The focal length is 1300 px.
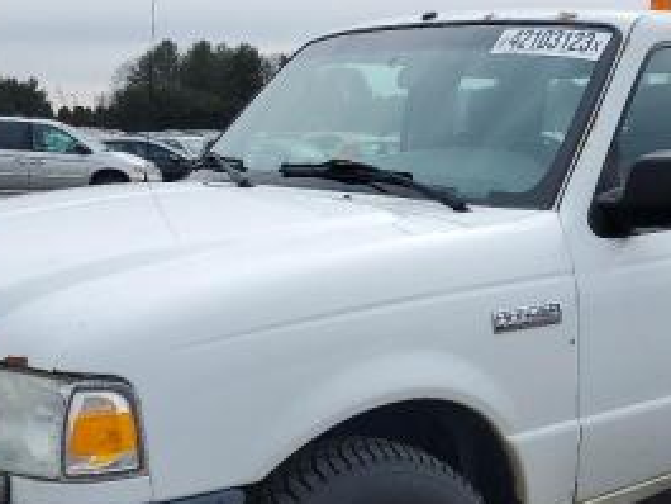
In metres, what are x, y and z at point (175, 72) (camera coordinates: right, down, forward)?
(-7.71, -8.69, 64.96)

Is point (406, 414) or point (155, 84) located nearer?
point (406, 414)

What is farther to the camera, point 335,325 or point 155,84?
point 155,84

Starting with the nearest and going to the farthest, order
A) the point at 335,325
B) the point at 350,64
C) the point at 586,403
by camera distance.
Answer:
the point at 335,325
the point at 586,403
the point at 350,64

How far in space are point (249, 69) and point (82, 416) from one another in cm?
5595

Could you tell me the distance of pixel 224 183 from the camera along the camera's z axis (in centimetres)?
408

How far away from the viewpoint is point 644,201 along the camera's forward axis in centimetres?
325

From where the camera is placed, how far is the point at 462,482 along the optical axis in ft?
9.99

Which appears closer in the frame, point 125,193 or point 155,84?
point 125,193

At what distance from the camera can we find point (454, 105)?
3793mm

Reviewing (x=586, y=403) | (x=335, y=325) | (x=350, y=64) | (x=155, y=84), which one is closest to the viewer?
(x=335, y=325)

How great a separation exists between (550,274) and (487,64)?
832 millimetres

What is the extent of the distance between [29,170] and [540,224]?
2030 cm

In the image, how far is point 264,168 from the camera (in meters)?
4.08

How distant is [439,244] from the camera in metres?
3.10

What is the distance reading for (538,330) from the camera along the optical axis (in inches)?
127

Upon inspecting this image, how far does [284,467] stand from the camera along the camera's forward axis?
2.82 metres

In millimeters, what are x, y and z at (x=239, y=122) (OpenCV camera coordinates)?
(-324, -436, 4513)

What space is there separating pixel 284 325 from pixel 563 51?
1461mm

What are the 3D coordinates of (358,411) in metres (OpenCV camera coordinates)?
(0.05, 0.35, 2.85)

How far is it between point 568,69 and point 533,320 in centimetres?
85

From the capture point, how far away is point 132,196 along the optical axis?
3.76 m

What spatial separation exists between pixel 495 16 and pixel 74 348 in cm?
205
